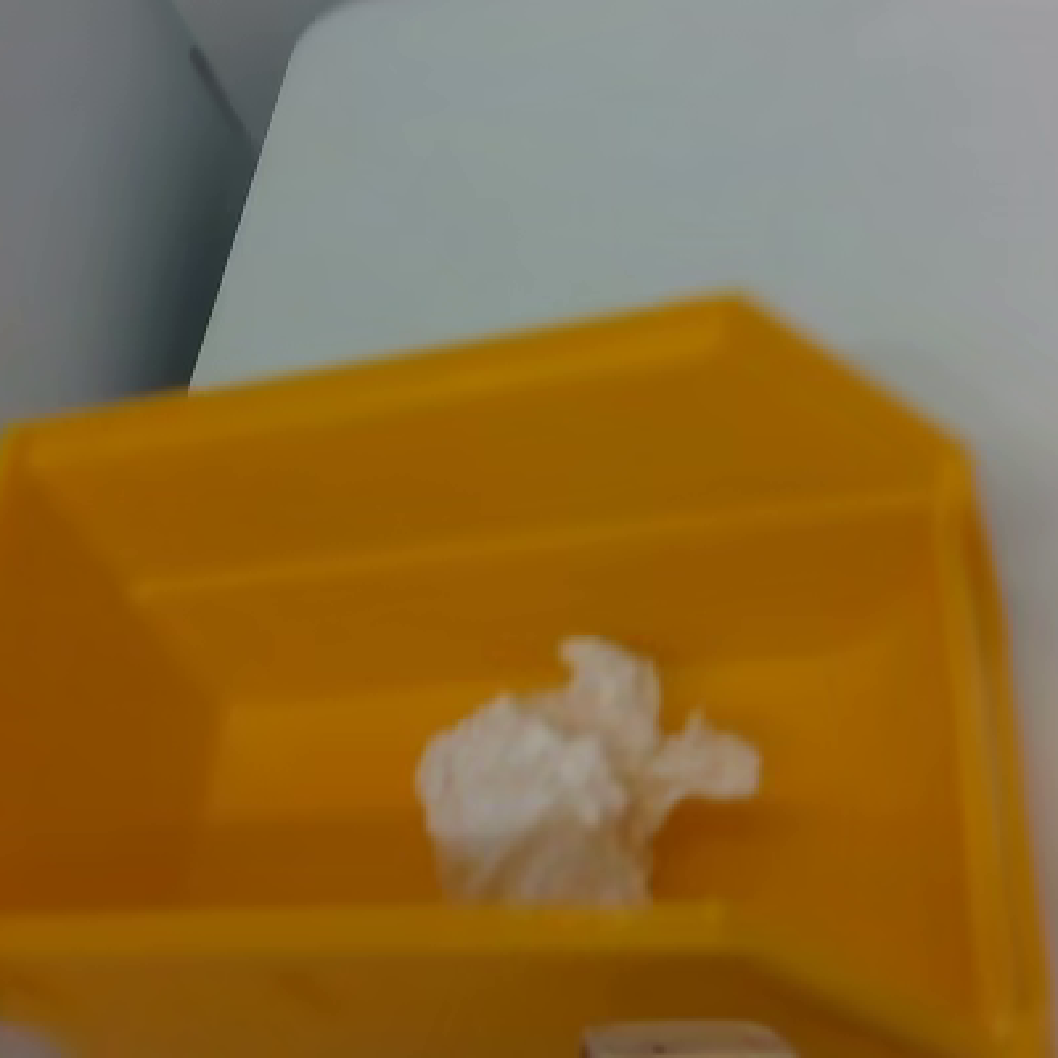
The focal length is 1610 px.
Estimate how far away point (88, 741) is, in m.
0.377
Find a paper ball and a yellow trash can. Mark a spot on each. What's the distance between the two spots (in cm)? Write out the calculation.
Paper ball: at (567, 778), depth: about 34.9 cm
Yellow trash can: at (78, 689), depth: about 37.6 cm
Difference in the image plane: about 11.0 cm
Depth difference = 37.6 - 34.9 = 2.7 cm
Distance = sqrt(difference in the image plane^2 + depth difference^2) = sqrt(11.0^2 + 2.7^2) = 11.3 cm
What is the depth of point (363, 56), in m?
0.633
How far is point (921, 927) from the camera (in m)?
0.332
